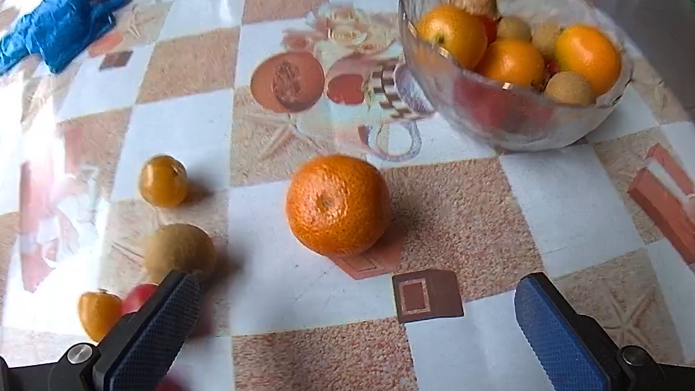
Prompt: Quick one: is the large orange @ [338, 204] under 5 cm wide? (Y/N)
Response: Y

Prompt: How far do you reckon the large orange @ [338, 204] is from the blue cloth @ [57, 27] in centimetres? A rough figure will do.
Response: about 28 cm

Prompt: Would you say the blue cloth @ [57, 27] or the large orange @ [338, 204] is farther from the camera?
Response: the blue cloth

